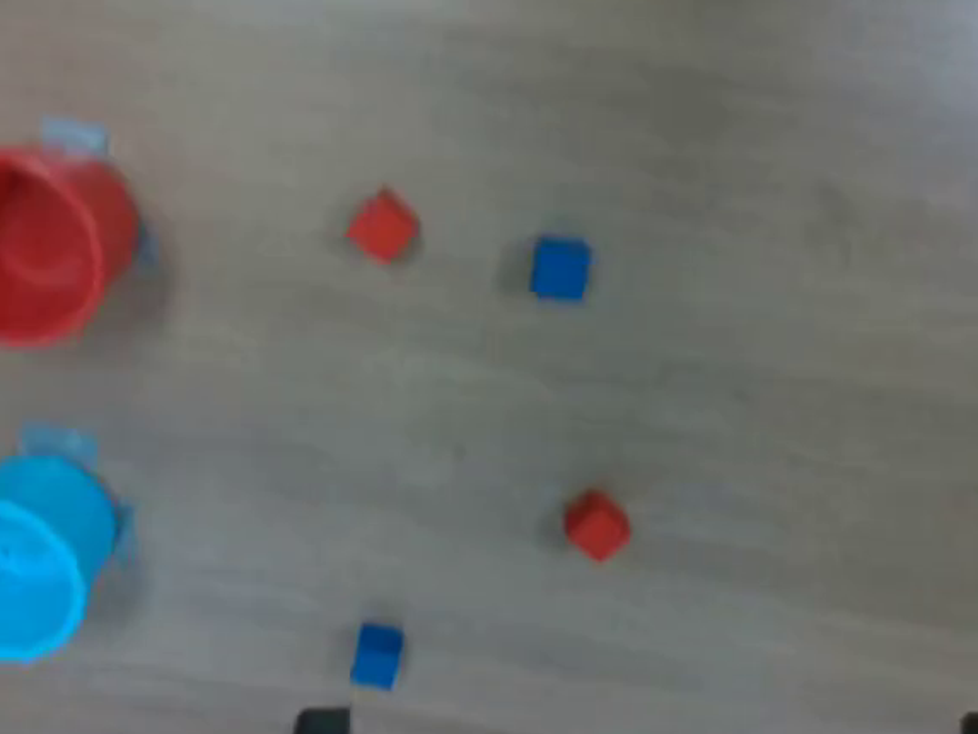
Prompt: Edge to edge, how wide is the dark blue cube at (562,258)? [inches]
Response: 1.1 in.

